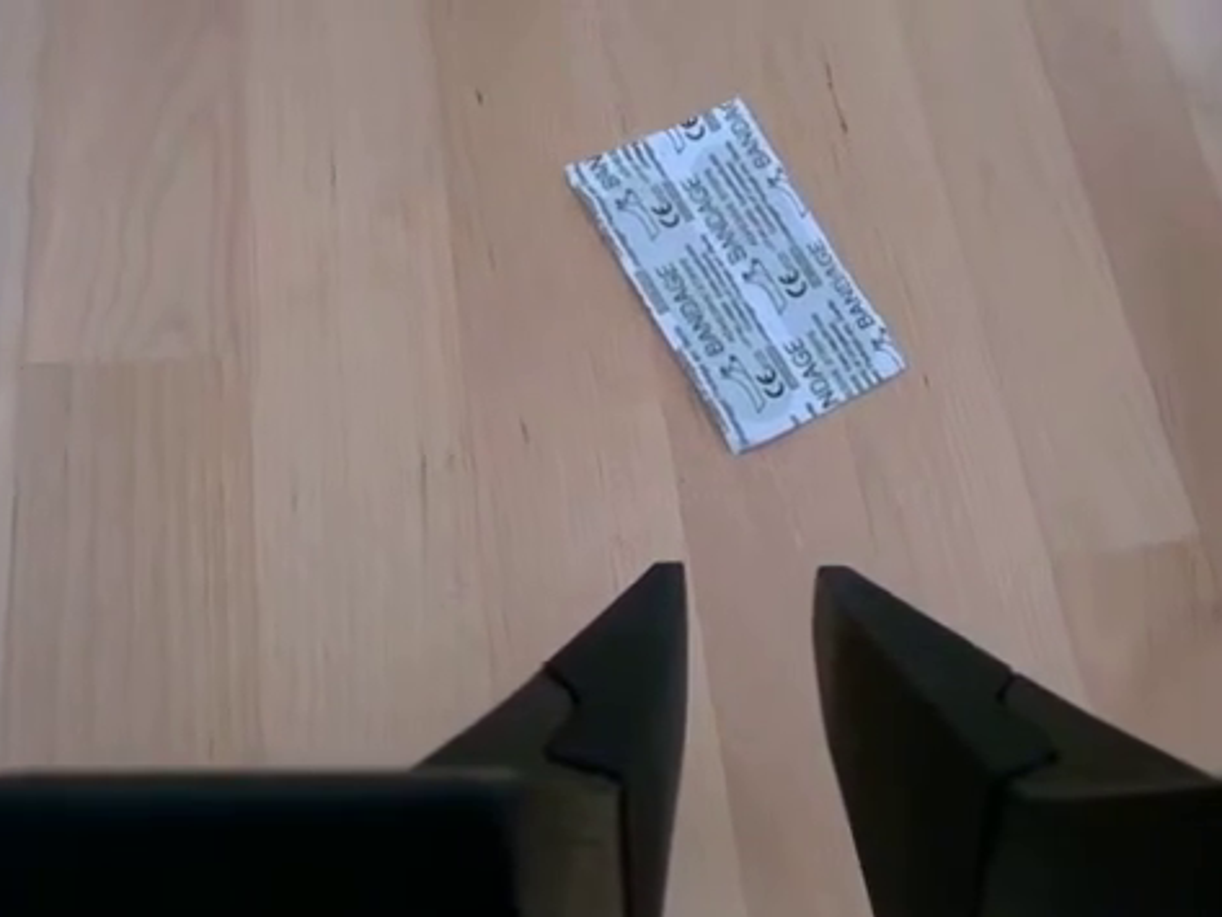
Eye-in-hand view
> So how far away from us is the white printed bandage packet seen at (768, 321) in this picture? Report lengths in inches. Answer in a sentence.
Seen from the camera, the white printed bandage packet seen at (768, 321) lies at a depth of 8.7 inches.
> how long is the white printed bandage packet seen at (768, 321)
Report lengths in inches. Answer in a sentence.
Along its longest axis, the white printed bandage packet seen at (768, 321) measures 3.5 inches.
